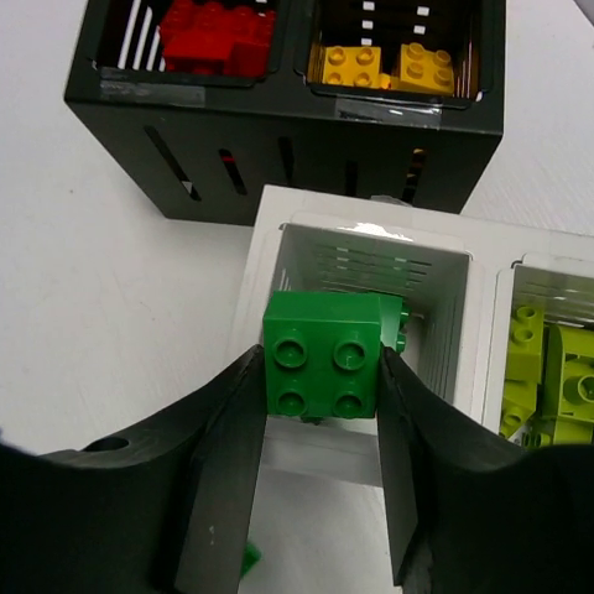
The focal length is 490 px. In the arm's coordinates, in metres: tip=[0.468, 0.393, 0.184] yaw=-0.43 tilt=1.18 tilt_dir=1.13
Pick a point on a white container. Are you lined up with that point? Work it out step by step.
White container: pixel (459, 269)
Spot straight below the gripper: (322, 358)
Error right in the picture: about 0.054 m
Error up in the picture: about 0.045 m
Picture right, in the arm's axes = (cos(yaw), sin(yaw)) = (cos(-0.43), sin(-0.43)) = (0.909, -0.417)
Picture up, in the arm's axes = (-sin(yaw), cos(yaw)) = (0.417, 0.909)
Move = error right * picture right + error up * picture up = 0.054 * (0.909, -0.417) + 0.045 * (0.417, 0.909) = (0.068, 0.018) m
Goal = tip + move = (0.468, 0.393) + (0.068, 0.018) = (0.536, 0.411) m
Distance to move = sqrt(0.068^2 + 0.018^2) = 0.070 m
Lined up (within 0.02 m)? 0.070 >= 0.02, so no
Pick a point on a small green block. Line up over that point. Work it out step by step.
Small green block: pixel (322, 337)
Spot straight below the gripper: (322, 358)
Error right in the picture: about 0.000 m
Error up in the picture: about 0.003 m
Picture right, in the arm's axes = (cos(yaw), sin(yaw)) = (cos(-0.43), sin(-0.43)) = (0.909, -0.417)
Picture up, in the arm's axes = (-sin(yaw), cos(yaw)) = (0.417, 0.909)
Move = error right * picture right + error up * picture up = 0.000 * (0.909, -0.417) + 0.003 * (0.417, 0.909) = (0.001, 0.003) m
Goal = tip + move = (0.468, 0.393) + (0.001, 0.003) = (0.469, 0.396) m
Distance to move = sqrt(0.001^2 + 0.003^2) = 0.003 m
Lined up before moving (within 0.02 m)? 0.003 < 0.02, so yes
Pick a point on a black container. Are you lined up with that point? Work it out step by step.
Black container: pixel (201, 141)
Spot straight below the gripper: (322, 358)
Error right in the picture: about -0.060 m
Error up in the picture: about 0.111 m
Picture right, in the arm's axes = (cos(yaw), sin(yaw)) = (cos(-0.43), sin(-0.43)) = (0.909, -0.417)
Picture up, in the arm's axes = (-sin(yaw), cos(yaw)) = (0.417, 0.909)
Move = error right * picture right + error up * picture up = -0.060 * (0.909, -0.417) + 0.111 * (0.417, 0.909) = (-0.008, 0.126) m
Goal = tip + move = (0.468, 0.393) + (-0.008, 0.126) = (0.460, 0.519) m
Distance to move = sqrt((-0.008)^2 + 0.126^2) = 0.126 m
Lined up (within 0.02 m)? 0.126 >= 0.02, so no
